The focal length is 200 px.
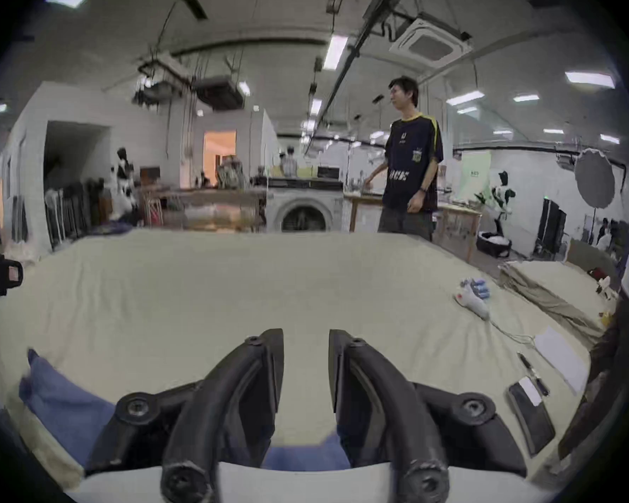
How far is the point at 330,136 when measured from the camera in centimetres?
801.8

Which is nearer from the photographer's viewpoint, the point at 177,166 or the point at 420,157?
the point at 420,157

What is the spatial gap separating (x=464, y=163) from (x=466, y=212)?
3.86 metres

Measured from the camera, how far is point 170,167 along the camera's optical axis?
4.62m

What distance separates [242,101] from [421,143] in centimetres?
623.7

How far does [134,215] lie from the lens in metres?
2.60

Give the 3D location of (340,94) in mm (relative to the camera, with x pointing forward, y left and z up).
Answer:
(7216, -1257, 7087)

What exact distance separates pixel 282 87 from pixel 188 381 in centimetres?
989.8

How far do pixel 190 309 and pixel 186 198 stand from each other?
148.5 cm

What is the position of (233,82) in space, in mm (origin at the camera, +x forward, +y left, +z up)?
(3776, 2125, 4526)

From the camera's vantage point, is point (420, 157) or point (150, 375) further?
point (420, 157)

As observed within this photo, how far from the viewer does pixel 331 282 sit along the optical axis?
563 mm

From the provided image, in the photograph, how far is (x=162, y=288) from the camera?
1.412ft

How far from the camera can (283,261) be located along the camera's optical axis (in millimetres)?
674

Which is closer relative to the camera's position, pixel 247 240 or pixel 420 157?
pixel 247 240

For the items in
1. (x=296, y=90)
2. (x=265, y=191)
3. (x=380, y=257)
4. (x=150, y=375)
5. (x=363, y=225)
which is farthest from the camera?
(x=296, y=90)

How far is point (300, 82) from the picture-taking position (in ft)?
20.89

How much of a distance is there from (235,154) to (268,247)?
6.07 metres

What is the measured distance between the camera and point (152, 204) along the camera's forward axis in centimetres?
331.3

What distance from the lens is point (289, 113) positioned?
7.45 meters

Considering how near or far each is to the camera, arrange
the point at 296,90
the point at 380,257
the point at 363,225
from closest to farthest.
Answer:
the point at 380,257, the point at 363,225, the point at 296,90

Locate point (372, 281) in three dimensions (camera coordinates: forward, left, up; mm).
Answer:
(574, -172, -90)

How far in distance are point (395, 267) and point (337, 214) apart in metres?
0.94
